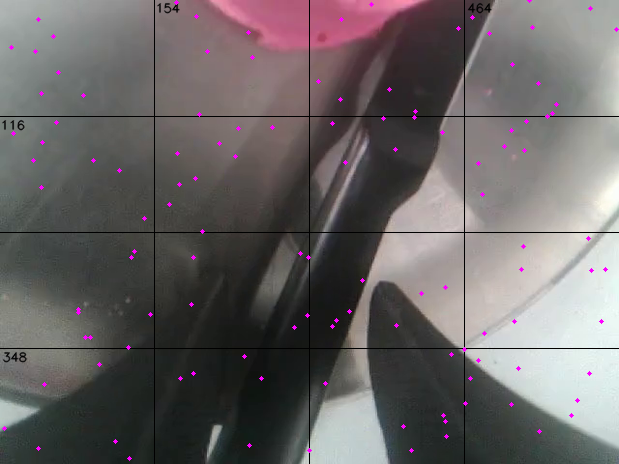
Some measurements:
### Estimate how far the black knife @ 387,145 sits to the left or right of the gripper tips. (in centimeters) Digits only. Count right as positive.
1.6

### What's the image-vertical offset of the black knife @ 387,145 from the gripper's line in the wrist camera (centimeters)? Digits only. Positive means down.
-5.0

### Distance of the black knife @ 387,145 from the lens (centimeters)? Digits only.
10.6

